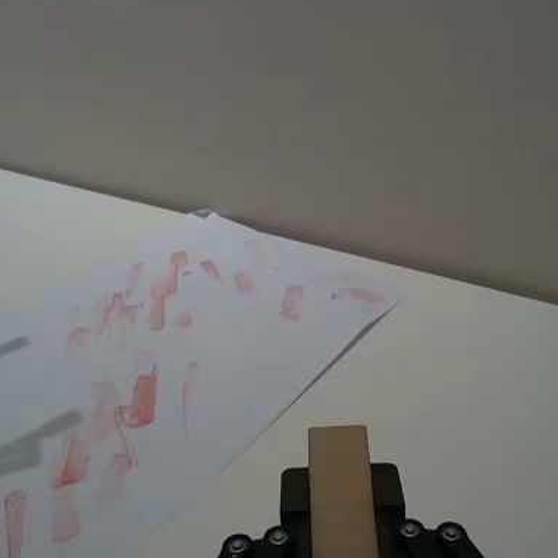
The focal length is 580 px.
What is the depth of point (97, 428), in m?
0.34
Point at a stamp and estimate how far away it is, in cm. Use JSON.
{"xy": [339, 497], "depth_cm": 15.4}
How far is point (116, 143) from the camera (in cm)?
51.6
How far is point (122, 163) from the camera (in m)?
0.53
